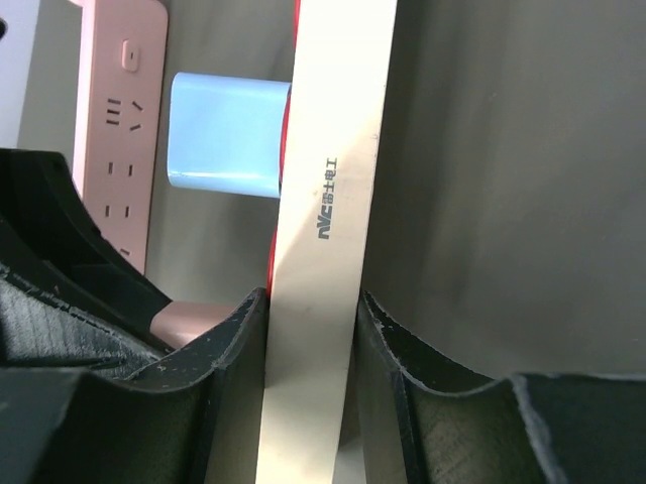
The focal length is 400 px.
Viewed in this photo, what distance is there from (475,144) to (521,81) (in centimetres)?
2.4

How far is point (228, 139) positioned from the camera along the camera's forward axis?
5.38 inches

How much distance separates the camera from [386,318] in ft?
0.369

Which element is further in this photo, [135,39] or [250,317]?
[135,39]

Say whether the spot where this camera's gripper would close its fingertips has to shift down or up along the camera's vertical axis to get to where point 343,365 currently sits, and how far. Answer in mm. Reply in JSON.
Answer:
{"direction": "down", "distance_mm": 18}

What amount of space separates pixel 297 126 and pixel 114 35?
191 mm

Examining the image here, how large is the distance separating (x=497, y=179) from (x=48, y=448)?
5.39 inches

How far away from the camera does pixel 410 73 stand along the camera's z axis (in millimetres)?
153

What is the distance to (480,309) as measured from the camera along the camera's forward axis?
13.9 cm

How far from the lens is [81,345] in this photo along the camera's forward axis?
132 mm

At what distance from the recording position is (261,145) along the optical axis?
0.136m

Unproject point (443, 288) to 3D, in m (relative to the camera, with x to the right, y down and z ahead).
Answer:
(0.045, 0.016, 0.147)

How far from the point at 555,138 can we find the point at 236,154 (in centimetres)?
10.4

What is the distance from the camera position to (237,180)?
0.140 m

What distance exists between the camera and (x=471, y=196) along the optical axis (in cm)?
14.0

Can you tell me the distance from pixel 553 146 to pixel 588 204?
0.021 metres

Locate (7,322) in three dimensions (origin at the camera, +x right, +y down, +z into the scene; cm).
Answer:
(-10.2, 2.5, 12.6)

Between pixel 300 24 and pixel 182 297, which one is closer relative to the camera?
pixel 300 24

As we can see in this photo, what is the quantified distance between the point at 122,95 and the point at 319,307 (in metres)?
0.207

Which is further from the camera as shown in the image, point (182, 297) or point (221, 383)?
point (182, 297)

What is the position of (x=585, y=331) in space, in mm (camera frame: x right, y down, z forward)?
(80, 26, 120)

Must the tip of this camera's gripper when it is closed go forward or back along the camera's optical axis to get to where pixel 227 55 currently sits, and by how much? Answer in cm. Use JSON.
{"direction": "forward", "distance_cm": 7.2}

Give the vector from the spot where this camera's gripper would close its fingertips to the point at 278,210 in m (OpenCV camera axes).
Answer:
(-0.019, -0.038, 0.050)

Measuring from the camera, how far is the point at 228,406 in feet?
0.245

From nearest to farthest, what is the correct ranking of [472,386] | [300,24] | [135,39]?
1. [472,386]
2. [300,24]
3. [135,39]

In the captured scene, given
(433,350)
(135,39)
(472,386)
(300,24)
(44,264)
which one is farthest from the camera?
(135,39)

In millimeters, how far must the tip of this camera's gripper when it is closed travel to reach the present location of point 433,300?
46
